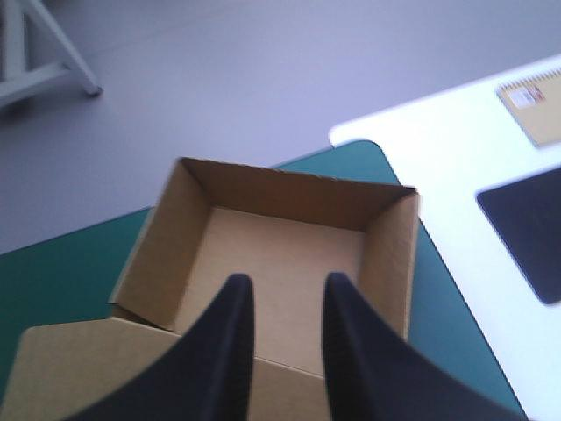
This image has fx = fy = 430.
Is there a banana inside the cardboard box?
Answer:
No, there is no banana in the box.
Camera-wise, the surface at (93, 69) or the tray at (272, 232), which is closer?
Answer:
tray at (272, 232)
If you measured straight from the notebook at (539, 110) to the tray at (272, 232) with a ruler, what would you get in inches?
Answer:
15.8
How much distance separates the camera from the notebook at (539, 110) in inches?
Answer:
23.5
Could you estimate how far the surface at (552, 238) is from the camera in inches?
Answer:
19.6
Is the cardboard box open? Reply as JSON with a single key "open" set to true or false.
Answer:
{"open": true}
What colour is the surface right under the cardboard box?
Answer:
Dark green
